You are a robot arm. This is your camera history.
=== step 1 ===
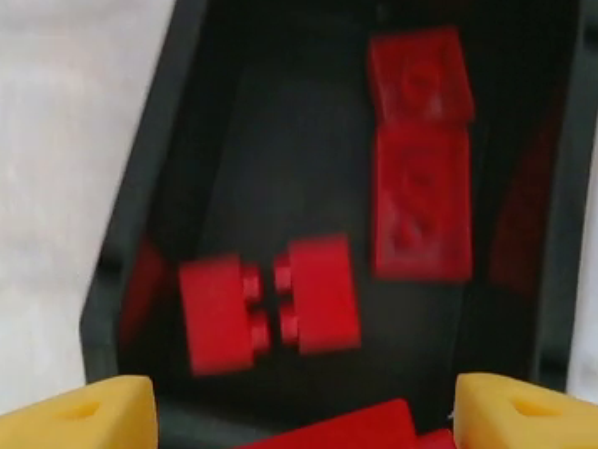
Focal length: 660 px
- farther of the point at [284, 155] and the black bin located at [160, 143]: the point at [284, 155]
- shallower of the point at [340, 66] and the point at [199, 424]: the point at [199, 424]
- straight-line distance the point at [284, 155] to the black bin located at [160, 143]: 83mm
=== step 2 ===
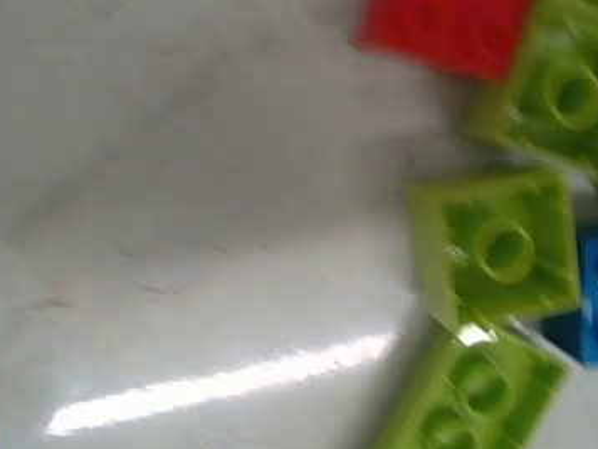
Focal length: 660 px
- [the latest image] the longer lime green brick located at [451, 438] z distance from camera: 172mm
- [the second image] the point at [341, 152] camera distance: 160mm
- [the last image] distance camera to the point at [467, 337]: 161mm
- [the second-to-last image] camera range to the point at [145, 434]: 90mm
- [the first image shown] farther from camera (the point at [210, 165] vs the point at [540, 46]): the point at [210, 165]
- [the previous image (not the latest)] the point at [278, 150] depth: 251mm
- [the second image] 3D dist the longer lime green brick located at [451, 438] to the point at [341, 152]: 77mm
